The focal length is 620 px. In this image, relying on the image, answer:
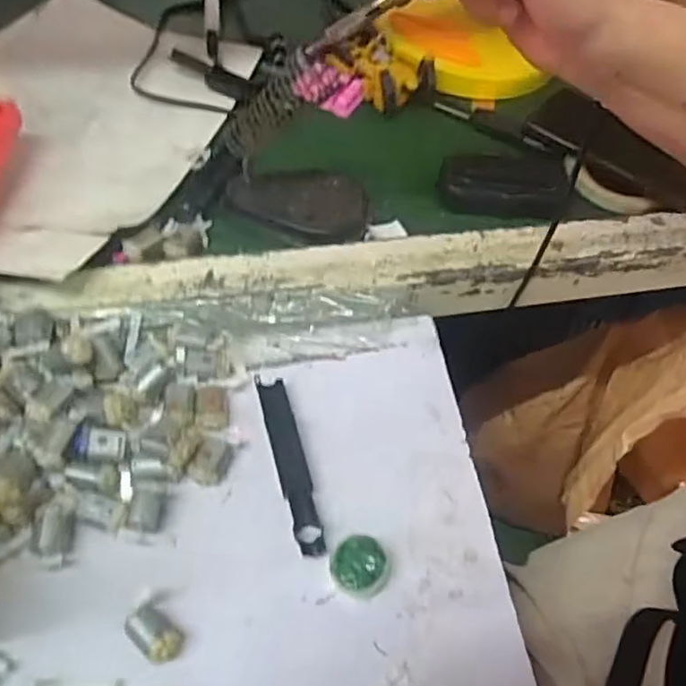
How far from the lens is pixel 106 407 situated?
0.374 meters

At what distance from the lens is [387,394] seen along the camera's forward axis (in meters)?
0.416

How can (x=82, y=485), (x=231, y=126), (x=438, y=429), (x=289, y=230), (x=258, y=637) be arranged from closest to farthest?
(x=258, y=637) < (x=82, y=485) < (x=438, y=429) < (x=289, y=230) < (x=231, y=126)

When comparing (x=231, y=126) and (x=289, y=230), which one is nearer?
(x=289, y=230)

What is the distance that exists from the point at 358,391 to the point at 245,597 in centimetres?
15.0

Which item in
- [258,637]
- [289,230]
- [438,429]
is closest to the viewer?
[258,637]

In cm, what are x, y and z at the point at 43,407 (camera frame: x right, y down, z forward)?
(-17.1, 4.0, 37.0)

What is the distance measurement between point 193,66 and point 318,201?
20.5 centimetres

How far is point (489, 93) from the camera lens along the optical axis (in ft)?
2.012

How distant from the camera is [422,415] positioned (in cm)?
40.7

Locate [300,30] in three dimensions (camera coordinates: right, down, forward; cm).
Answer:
(-4.0, -32.0, 70.1)

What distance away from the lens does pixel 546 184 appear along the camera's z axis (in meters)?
0.534

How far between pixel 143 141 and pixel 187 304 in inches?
7.32

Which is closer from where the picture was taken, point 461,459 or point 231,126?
point 461,459

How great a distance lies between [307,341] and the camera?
0.440 metres

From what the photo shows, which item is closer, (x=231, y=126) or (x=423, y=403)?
(x=423, y=403)

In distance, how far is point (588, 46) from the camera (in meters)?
0.347

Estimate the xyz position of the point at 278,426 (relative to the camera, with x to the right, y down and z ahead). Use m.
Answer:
(-0.040, 0.057, 0.399)

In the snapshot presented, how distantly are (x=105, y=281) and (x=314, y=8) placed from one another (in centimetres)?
42.3

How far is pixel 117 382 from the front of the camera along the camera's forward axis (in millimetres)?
417

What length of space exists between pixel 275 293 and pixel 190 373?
0.277 ft

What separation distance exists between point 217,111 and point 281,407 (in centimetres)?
30.4

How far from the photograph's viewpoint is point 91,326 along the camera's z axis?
1.374ft
